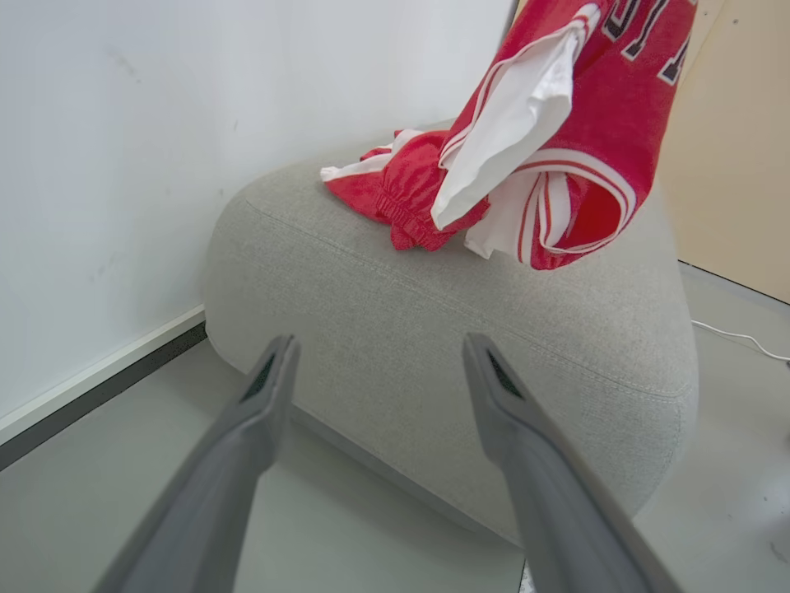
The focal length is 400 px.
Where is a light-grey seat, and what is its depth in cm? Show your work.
Position in the image: (309, 277)
Opposite edges: (205, 291), (697, 391)
Size in the image = sqrt((697 - 205)^2 + (391 - 291)^2) = 502 px
Actual size: about 53.1 cm
Depth = focal length * actual size / size in the image = 400 * 53.1 / 502 = 42.3 cm
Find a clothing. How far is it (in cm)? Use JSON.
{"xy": [562, 118], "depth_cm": 21.0}
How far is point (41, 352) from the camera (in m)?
0.456
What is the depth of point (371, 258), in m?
0.399
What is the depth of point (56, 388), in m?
0.493
